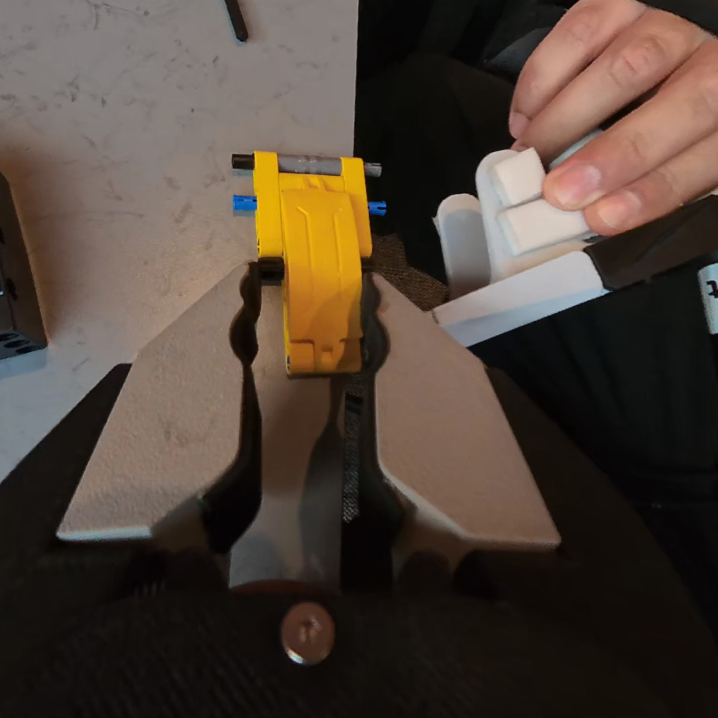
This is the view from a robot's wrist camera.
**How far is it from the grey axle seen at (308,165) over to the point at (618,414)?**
I get 11.6 in.

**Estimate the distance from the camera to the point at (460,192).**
11.6 in or so.

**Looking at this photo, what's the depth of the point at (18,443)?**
Somewhere near 4.7 in.

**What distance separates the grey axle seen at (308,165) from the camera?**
That's 6.0 in.

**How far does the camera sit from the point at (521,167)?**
Roughly 6.0 in from the viewpoint.

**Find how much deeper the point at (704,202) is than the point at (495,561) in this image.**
3.1 in more distance.

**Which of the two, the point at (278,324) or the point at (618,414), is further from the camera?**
The point at (618,414) is the more distant one.

